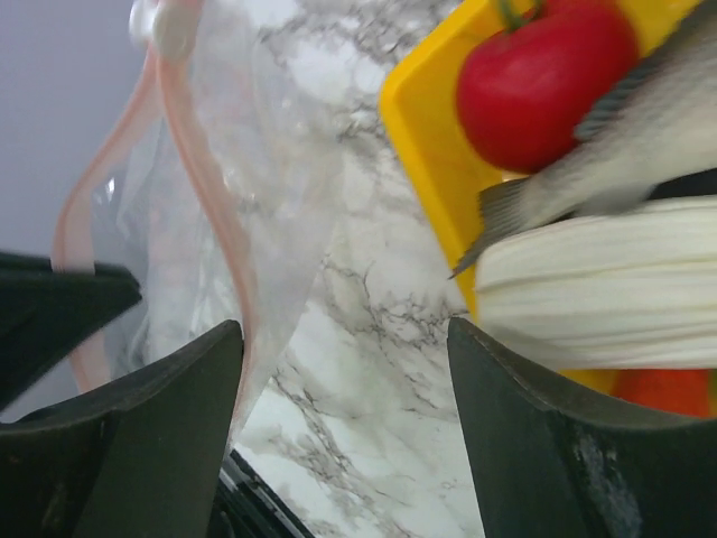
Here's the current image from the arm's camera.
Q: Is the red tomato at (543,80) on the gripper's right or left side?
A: right
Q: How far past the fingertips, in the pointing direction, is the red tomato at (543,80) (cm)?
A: 8.4
